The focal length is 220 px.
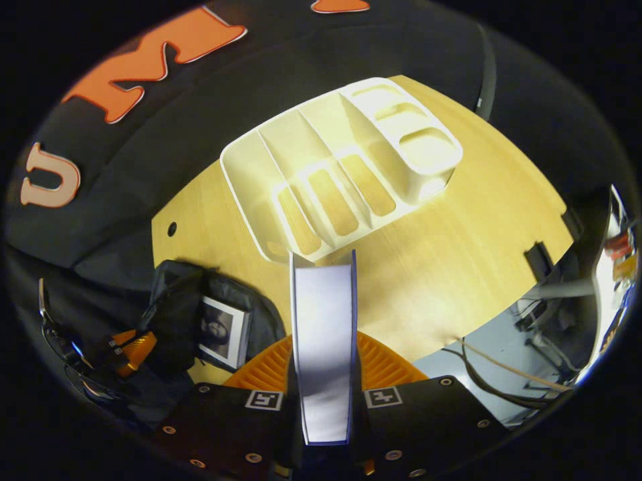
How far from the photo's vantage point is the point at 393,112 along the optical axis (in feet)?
0.831

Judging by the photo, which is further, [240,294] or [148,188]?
[148,188]

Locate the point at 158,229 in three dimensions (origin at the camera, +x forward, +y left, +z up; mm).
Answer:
(607, 585, 50)

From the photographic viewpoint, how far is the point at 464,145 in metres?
0.356

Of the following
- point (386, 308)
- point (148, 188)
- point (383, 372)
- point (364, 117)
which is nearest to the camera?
point (383, 372)

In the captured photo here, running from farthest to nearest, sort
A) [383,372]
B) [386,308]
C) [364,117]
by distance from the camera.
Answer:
1. [386,308]
2. [364,117]
3. [383,372]

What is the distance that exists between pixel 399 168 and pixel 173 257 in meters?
0.648

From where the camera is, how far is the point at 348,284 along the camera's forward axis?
0.393 feet

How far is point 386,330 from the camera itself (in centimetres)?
32.9

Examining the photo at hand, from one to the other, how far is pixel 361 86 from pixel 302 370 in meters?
0.405

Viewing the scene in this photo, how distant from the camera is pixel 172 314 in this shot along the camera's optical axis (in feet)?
1.050

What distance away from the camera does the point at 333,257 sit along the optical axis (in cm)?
39.3

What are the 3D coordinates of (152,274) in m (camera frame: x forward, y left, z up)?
(0.630, 0.655, -0.143)

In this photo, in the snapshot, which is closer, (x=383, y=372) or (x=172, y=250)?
(x=383, y=372)

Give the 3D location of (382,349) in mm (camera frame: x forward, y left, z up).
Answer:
(111, -38, -74)

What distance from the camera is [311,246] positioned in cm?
41.5

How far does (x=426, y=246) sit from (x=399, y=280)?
0.271 ft

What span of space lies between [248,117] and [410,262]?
546 mm

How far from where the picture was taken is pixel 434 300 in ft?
1.038

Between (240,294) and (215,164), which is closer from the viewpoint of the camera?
(240,294)

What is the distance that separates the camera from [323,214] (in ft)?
1.384

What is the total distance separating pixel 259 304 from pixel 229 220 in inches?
9.78

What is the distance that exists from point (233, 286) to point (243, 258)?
0.078 m
